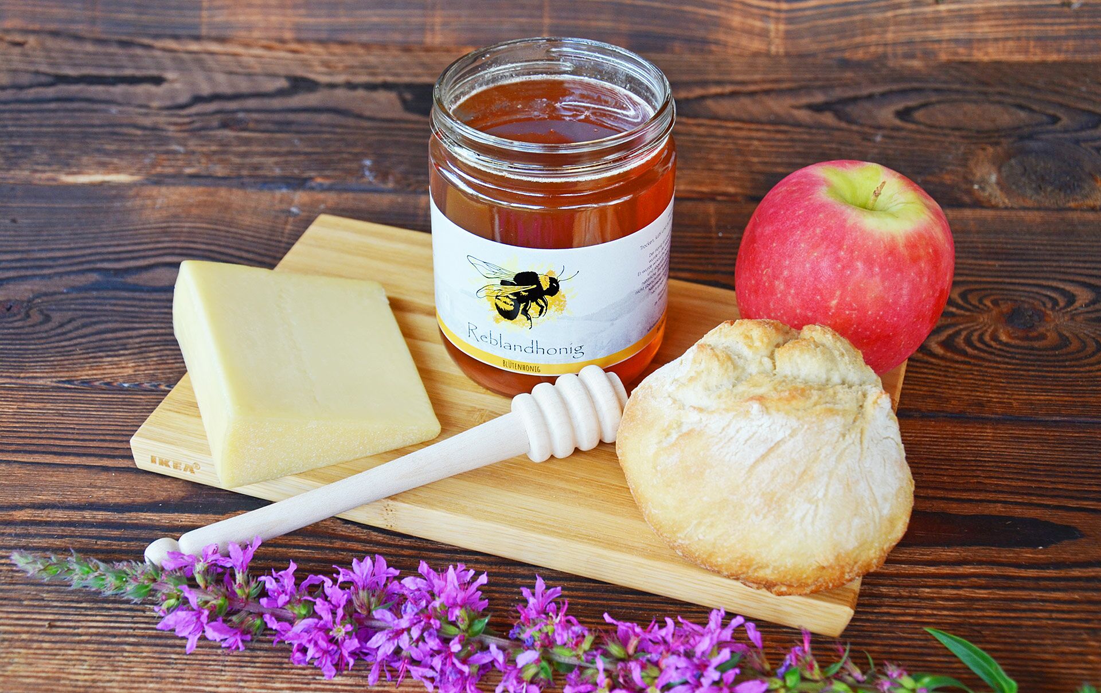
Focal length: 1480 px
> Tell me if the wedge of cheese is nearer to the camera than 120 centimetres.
yes
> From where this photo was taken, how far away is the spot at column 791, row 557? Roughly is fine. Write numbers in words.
forty-four centimetres
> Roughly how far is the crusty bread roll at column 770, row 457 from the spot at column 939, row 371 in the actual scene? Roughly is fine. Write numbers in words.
fifteen centimetres
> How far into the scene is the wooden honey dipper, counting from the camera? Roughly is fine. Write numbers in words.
forty-nine centimetres
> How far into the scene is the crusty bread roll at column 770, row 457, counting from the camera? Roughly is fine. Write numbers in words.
forty-four centimetres
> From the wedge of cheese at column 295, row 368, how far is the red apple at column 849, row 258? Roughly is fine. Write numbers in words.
nineteen centimetres
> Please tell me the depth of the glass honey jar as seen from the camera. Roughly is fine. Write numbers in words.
forty-eight centimetres
